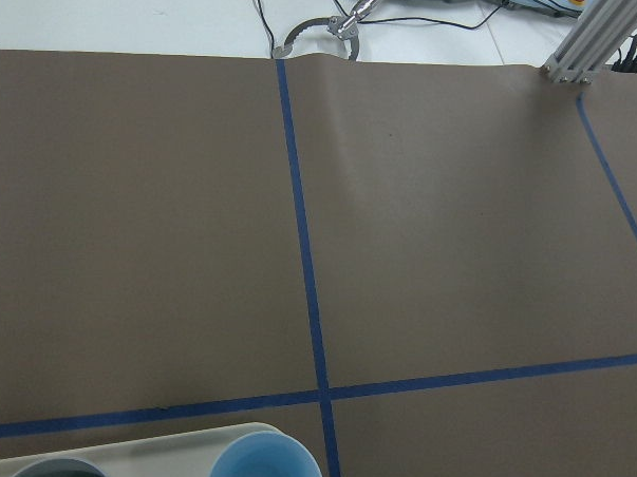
| spatial distance the surface at [123, 256] to the surface at [305, 123] | 0.247 m |
| the surface at [531, 291] to the surface at [237, 262] straight line | 0.306 m |
| closer: the surface at [410, 193] or the surface at [237, 262] | the surface at [237, 262] |
| distance from camera to the surface at [245, 363] | 0.429 m |
| the surface at [123, 256] distance from lens | 0.455 m |
| camera-to-surface at [531, 291] distance | 0.512 m |
| the surface at [305, 123] rearward offset from the surface at [468, 329] | 0.082 m |
